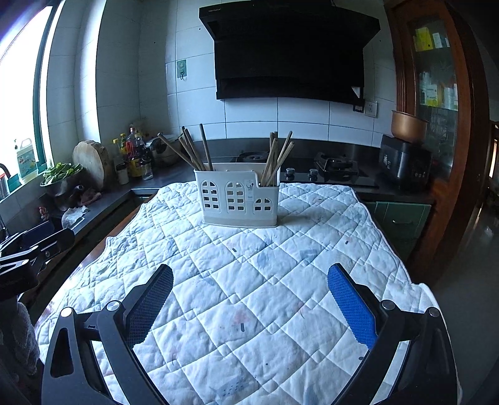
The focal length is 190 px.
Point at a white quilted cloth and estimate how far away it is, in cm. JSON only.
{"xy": [250, 325], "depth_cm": 24.6}
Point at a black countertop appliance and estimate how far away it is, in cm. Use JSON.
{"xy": [406, 162], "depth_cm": 66.6}
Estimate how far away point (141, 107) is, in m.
1.102
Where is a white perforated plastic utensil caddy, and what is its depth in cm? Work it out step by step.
Pixel: (233, 198)
Endpoints: (198, 193), (278, 196)
Apparent span = sqrt((278 - 198)^2 + (196 - 193)^2) = 80 px
Physical span: about 18.8 cm
Depth = focal length * physical span / apparent span = 190 * 18.8 / 80 = 44.6 cm
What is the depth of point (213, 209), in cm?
46.5
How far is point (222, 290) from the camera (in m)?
0.309
